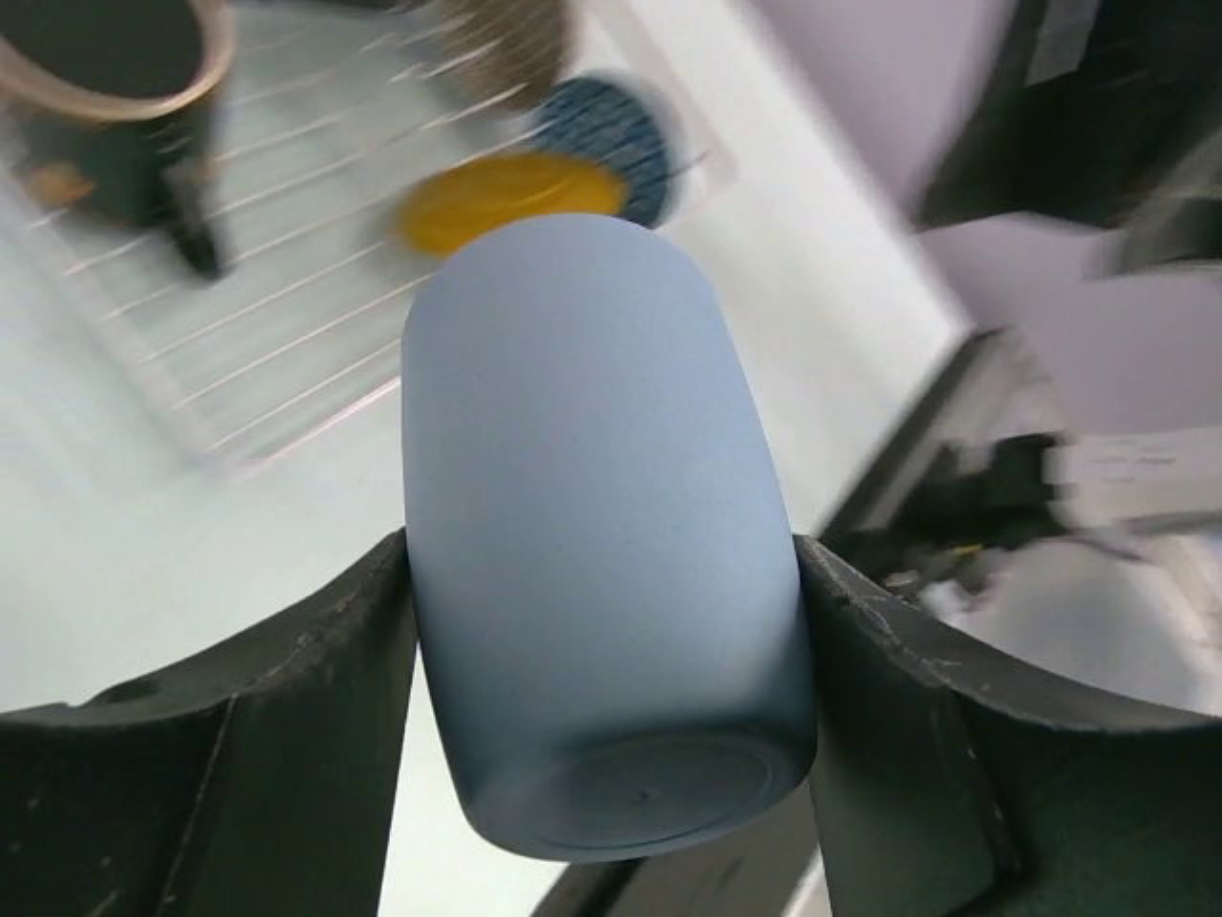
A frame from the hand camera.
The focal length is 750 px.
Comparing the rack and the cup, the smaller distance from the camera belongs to the cup.
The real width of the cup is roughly 6.1 cm.
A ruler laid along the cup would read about 11.4 cm.
